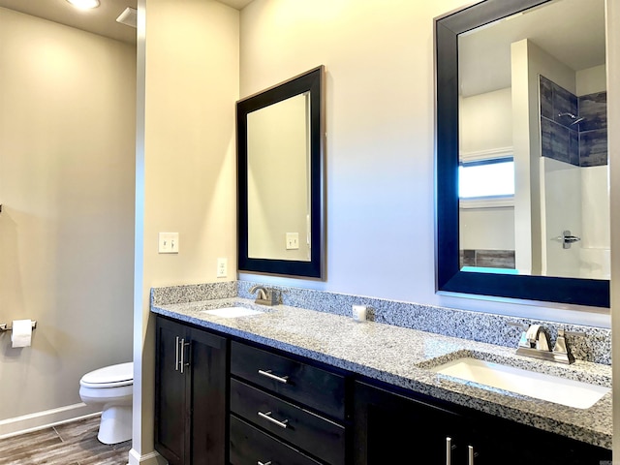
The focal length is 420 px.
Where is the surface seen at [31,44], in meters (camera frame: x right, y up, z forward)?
(-1.83, 1.23, 2.73)

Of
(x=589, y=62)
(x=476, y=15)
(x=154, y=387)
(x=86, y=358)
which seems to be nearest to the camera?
(x=589, y=62)

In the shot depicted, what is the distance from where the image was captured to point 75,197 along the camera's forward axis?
9.45 ft

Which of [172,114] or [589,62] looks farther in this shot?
[172,114]

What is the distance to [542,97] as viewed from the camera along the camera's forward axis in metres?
1.34

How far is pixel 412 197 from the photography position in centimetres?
169

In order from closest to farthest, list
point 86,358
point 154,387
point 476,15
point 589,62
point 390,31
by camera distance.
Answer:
point 589,62
point 476,15
point 390,31
point 154,387
point 86,358

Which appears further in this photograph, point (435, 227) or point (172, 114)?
point (172, 114)

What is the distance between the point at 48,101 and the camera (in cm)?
279

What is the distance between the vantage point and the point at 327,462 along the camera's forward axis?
1260mm

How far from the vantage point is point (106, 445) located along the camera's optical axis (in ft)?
8.24

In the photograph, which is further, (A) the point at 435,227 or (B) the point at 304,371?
(A) the point at 435,227

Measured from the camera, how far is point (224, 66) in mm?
2578

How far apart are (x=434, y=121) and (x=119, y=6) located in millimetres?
2174

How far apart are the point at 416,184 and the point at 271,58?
4.18 feet

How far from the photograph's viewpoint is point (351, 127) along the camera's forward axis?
6.40ft

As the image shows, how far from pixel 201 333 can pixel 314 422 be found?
78cm

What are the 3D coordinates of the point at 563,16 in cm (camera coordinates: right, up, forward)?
(80, 68, 131)

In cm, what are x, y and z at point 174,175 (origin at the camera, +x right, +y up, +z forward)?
(-76, 32, 235)

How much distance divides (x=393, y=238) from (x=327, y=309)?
503 mm

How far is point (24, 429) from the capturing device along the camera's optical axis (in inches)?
104

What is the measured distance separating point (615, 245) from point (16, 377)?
10.5 ft

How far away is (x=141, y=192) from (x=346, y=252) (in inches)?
45.6
